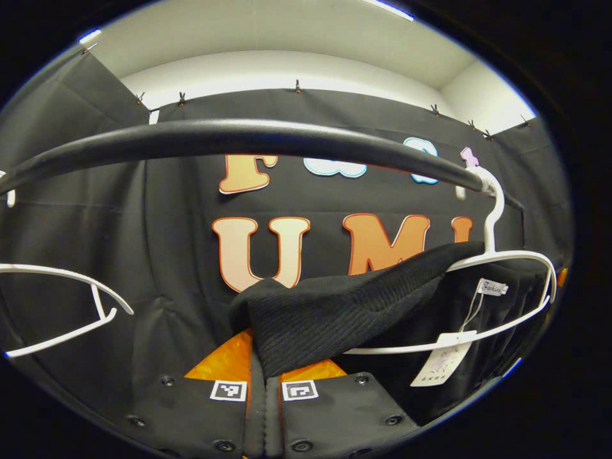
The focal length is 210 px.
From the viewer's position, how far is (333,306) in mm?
120

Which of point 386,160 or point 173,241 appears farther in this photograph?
point 173,241

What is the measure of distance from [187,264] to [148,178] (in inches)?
16.82

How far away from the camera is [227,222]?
2.193 ft

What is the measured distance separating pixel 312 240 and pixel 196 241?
43.7 centimetres

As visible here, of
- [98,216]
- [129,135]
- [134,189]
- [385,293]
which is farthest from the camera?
[134,189]

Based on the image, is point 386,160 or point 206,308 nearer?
point 386,160

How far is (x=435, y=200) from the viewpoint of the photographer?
75.8 centimetres

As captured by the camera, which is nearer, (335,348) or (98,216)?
(335,348)

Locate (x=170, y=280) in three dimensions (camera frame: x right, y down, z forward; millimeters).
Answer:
(-505, 226, 625)

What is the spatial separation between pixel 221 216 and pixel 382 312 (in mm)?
670

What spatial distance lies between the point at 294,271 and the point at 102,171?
0.774 m

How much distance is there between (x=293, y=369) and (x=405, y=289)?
0.308 ft

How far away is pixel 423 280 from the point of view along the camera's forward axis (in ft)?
0.439

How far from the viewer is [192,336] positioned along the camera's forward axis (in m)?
0.647

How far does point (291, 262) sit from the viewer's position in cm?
67.9

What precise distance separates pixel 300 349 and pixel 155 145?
13.6 cm

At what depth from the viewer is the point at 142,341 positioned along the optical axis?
0.447 meters

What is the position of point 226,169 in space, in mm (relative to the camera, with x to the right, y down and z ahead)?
(-283, -255, 677)

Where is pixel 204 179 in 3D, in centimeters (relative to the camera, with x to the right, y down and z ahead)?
(-37.1, -21.7, 66.9)

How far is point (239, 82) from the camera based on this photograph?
754mm

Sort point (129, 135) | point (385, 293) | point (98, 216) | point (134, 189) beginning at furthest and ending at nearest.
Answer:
point (134, 189) → point (98, 216) → point (385, 293) → point (129, 135)

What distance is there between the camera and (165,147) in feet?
0.217
